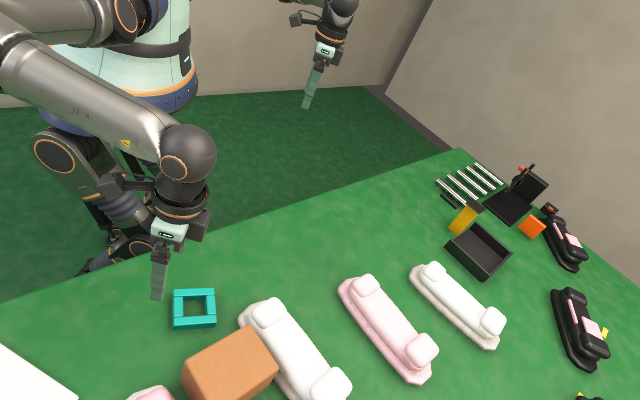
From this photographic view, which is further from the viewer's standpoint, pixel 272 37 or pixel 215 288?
pixel 272 37

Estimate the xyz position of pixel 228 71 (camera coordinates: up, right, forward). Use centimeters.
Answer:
(93.3, -66.4, 266.4)

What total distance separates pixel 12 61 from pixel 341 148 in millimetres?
2520

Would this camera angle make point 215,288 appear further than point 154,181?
Yes

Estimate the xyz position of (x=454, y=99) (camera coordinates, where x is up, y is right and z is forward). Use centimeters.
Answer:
(94.4, 126.4, 344.9)

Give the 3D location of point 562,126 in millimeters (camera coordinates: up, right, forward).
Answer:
(581, 1917, 2901)

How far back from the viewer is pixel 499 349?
0.958 m

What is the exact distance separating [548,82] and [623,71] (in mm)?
459

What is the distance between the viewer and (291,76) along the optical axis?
3.121 metres

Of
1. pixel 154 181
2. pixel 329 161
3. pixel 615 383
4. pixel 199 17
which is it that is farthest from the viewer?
pixel 329 161

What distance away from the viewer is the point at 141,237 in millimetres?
1118

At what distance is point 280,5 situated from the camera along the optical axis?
8.400 feet

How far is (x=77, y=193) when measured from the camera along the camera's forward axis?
3.333 ft

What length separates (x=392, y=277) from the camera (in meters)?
1.007

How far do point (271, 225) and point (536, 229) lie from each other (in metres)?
1.025

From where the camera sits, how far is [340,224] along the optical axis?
3.565ft

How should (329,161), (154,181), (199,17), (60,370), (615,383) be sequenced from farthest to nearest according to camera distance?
1. (329,161)
2. (199,17)
3. (615,383)
4. (60,370)
5. (154,181)

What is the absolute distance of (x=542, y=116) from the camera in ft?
9.779

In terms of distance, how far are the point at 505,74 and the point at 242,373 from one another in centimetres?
329.4

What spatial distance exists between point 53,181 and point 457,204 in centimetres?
178.6

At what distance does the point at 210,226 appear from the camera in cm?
183.5

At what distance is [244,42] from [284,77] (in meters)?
0.553
